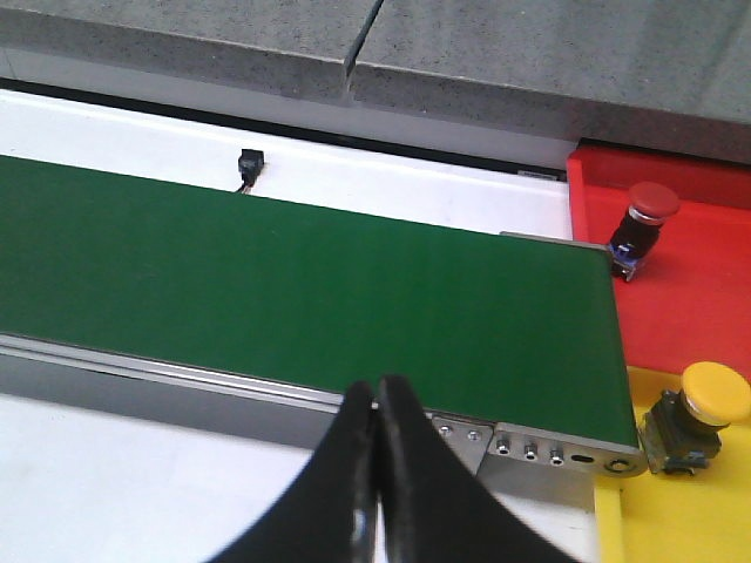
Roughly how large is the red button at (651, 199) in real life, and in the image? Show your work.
Actual size ~ 3.4 cm
Opposite edges: (631, 199), (678, 199)
Size in pixels = 678 - 631 = 47 px
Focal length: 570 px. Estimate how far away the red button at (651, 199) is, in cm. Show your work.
Depth = focal length * actual size / size in pixels = 570 * 3.4 / 47 = 41.2 cm
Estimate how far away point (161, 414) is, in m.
0.36
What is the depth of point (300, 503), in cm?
7.3
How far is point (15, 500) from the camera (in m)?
0.33
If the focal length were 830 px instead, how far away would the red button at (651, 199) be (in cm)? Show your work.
Depth = focal length * actual size / size in pixels = 830 * 3.4 / 47 = 60.0 cm
